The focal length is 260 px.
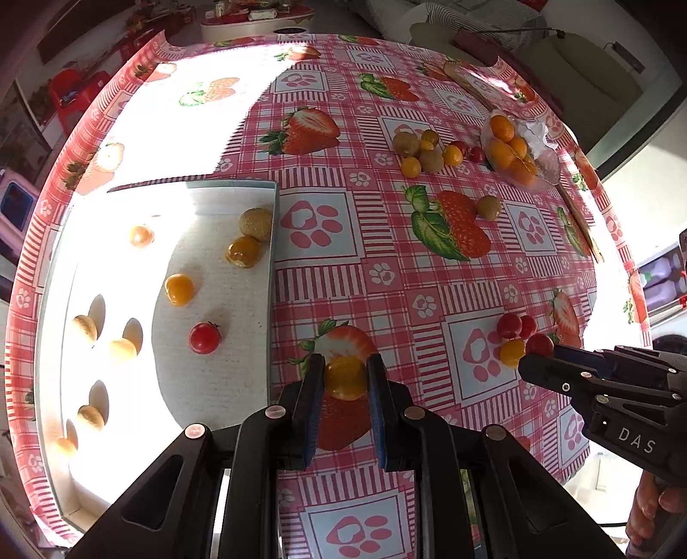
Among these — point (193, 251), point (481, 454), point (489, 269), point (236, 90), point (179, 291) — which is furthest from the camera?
point (236, 90)

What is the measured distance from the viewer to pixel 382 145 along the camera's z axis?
24.5 cm

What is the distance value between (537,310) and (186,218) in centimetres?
33.5

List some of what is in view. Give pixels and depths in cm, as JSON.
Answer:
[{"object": "yellow tomato", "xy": [344, 377], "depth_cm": 11.4}]

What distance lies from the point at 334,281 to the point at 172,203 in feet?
0.48

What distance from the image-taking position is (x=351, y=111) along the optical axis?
0.26 m

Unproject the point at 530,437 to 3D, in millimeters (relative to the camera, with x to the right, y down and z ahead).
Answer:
(172, 134, 176)

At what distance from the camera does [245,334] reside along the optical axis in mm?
165

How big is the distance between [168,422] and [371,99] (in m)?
0.40

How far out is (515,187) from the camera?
0.27m

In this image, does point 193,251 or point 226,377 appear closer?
point 226,377

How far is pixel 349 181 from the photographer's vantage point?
0.728ft

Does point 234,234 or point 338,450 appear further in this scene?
point 234,234

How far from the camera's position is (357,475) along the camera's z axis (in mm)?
150

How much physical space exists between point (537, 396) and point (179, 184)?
354mm

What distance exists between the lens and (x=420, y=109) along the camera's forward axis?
11.28 inches

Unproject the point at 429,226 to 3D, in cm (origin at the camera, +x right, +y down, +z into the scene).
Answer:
(7.3, -5.9, 22.0)

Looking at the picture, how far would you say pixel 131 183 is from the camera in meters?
0.19
